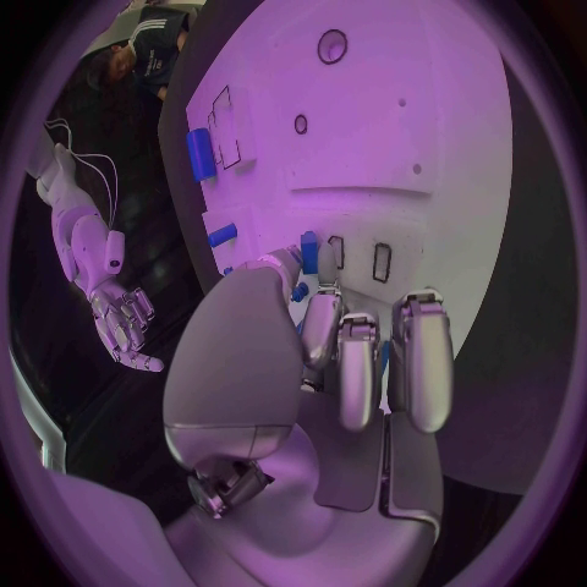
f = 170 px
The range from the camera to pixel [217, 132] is 14.3 centimetres.
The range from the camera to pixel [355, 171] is 9.6 centimetres.
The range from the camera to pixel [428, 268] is 9.5 centimetres.
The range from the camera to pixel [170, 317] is 96.0 centimetres.
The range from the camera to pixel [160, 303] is 88.2 centimetres.
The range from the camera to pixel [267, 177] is 15.0 centimetres.
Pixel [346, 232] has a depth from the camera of 12.0 centimetres.
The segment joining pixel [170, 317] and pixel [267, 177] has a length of 118.5 centimetres.
